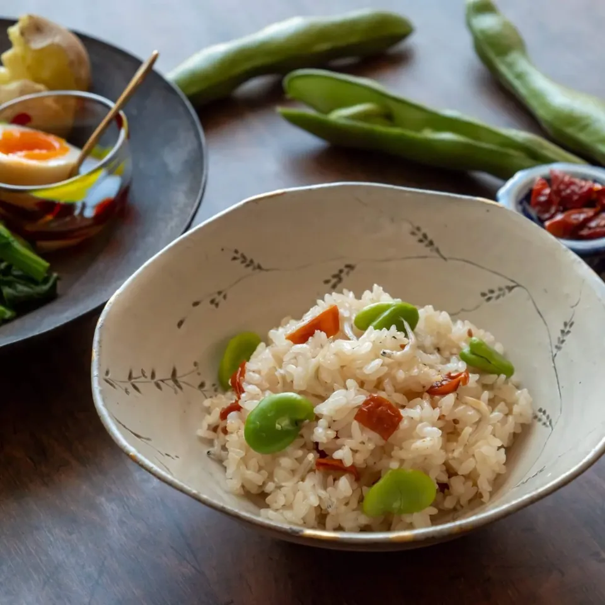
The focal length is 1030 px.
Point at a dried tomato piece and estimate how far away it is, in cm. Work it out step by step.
Location: (570, 222)
Edges: (547, 231), (598, 210)
Size in pixels = √((598 − 547)² + (231 − 210)²) = 55 px
True size ≈ 2.1 cm
Distance from the camera = focal length × true size ÷ size in pixels = 1030 × 2.1 ÷ 55 = 39.3 cm
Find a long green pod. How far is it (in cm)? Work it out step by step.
Location: (418, 117)
Edges: (285, 79), (582, 162)
Size in pixels = √((582 − 285)² + (162 − 79)²) = 308 px
True size ≈ 13.9 cm
Distance from the camera = focal length × true size ÷ size in pixels = 1030 × 13.9 ÷ 308 = 46.5 cm
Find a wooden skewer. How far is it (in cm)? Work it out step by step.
Location: (115, 109)
Edges: (70, 175), (157, 51)
Size in pixels = √((157 − 70)² + (175 − 51)²) = 151 px
True size ≈ 6.1 cm
Distance from the camera = focal length × true size ÷ size in pixels = 1030 × 6.1 ÷ 151 = 41.6 cm
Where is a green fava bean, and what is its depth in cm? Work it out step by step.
Location: (399, 493)
Edges: (363, 503), (434, 484)
Size in pixels = √((434 − 363)² + (503 − 484)²) = 73 px
True size ≈ 2.2 cm
Distance from the camera = focal length × true size ÷ size in pixels = 1030 × 2.2 ÷ 73 = 31.0 cm
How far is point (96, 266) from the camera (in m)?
0.40
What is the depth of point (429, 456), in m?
0.31
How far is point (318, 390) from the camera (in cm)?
32.5
